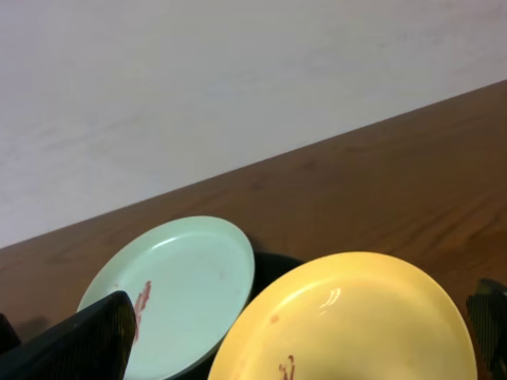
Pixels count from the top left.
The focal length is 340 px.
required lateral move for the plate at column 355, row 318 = right
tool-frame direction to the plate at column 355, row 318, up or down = down
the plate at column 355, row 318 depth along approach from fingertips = 12.7 cm
